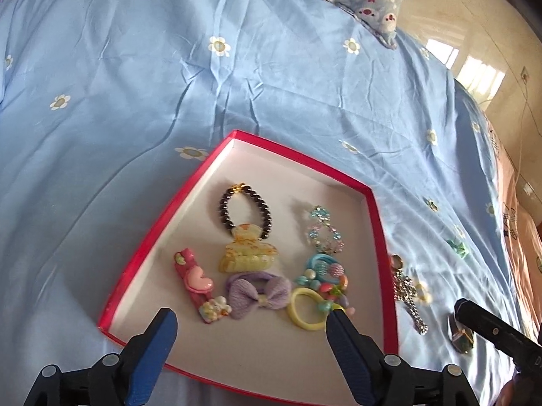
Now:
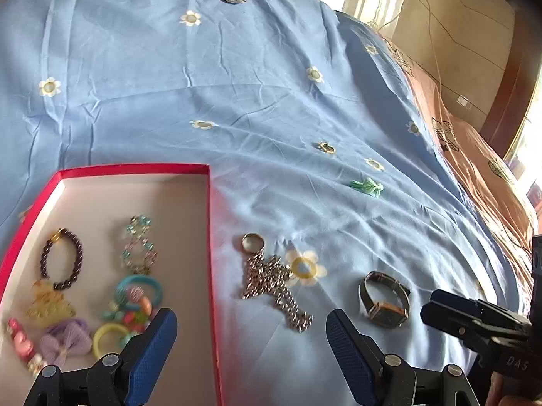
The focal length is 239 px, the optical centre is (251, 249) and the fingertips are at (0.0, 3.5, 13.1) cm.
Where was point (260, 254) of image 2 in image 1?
[400, 272]
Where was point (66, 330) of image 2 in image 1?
[272, 281]
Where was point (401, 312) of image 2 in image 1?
[472, 342]
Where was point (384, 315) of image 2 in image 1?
[461, 341]
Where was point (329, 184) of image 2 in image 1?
[438, 237]
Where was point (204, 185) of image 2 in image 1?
[361, 202]
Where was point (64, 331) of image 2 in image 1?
[267, 282]
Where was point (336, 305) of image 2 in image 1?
[438, 324]
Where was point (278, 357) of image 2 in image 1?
[412, 346]
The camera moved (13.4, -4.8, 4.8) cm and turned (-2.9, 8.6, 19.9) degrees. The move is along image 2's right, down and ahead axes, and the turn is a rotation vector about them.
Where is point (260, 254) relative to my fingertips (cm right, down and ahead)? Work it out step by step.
Match in image 1: (400, 272)
Lens distortion: too large to triangulate
Depth ≈ 23.0 cm
Right of the camera = (x - centre x) · depth / focal length = (260 - 251) · 23.0 / 239 = 0.9 cm
Down from the camera = (y - centre y) · depth / focal length = (254 - 249) · 23.0 / 239 = 0.5 cm
From the fingertips = (right, down, depth) - fingertips = (0.9, 0.5, 23.0) - (0.0, 3.5, 13.1) = (0.9, -3.0, 9.9) cm
Would the fingertips close on that exact spot? no
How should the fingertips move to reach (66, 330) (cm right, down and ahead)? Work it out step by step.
Match in image 1: (272, 281)
Lens distortion: too large to triangulate
Depth ≈ 13.2 cm
Right of the camera ≈ -14.0 cm
Down from the camera ≈ 6.1 cm
From the fingertips = (right, down, depth) - fingertips = (-14.0, 6.1, 13.2) - (0.0, 3.5, 13.1) = (-14.0, 2.6, 0.1) cm
Would the fingertips close on that exact spot? no
